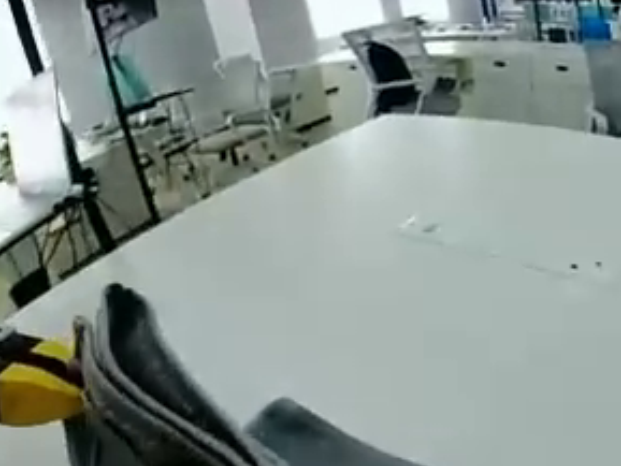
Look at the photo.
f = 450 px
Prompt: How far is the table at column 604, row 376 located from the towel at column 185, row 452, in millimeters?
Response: 344 mm

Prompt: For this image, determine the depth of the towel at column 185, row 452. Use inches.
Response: 4.9 in

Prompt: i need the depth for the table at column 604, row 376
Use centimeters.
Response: 30.8 cm

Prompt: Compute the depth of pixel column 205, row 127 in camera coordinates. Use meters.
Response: 3.495 m

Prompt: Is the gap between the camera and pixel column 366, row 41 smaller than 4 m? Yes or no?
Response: yes

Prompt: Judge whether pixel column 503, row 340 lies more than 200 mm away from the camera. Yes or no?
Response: yes

